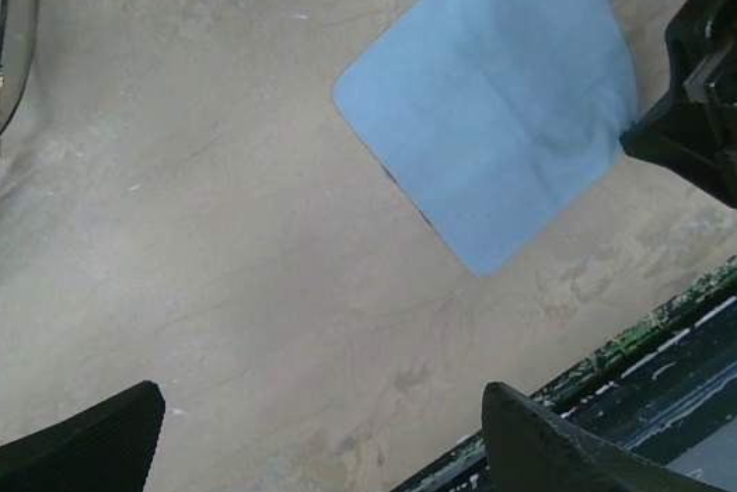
how far left-right is the light blue cloth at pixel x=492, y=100 relative to the hand
8 cm to the right.
From the fingertips, how far forward (along the gripper axis) is the light blue cloth?
18 cm.
